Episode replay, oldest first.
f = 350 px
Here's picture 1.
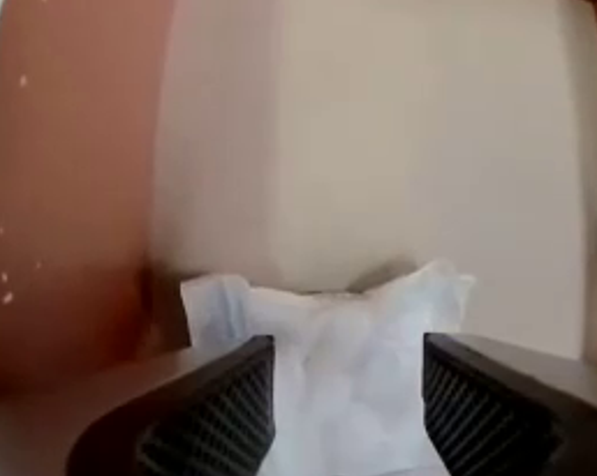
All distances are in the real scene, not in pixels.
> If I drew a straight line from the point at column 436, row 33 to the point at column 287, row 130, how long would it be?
3.7 inches
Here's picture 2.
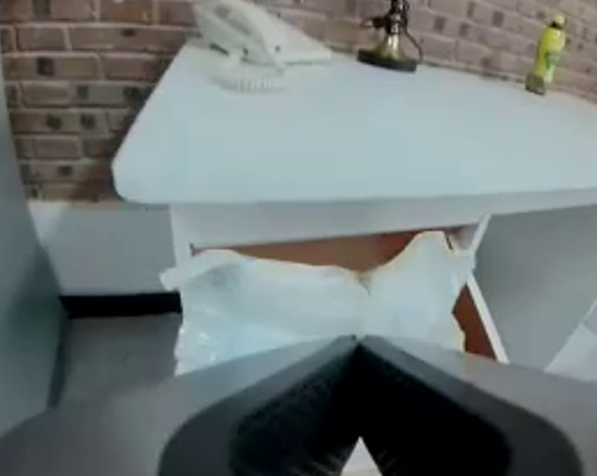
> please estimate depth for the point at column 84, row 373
35.1 inches
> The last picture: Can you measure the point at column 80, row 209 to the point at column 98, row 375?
17.2 inches
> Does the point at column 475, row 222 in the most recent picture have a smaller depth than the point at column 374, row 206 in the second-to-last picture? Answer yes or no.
no
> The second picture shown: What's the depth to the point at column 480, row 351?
14.3 inches
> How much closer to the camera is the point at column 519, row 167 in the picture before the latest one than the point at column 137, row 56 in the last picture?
19.4 inches
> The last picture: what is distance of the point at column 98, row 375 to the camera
35.4 inches
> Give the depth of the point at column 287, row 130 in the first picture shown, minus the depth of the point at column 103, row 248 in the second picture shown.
-29.7 inches
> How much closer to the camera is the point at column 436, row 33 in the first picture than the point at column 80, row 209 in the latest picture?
26.5 inches
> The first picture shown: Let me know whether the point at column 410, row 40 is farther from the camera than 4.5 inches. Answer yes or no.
yes
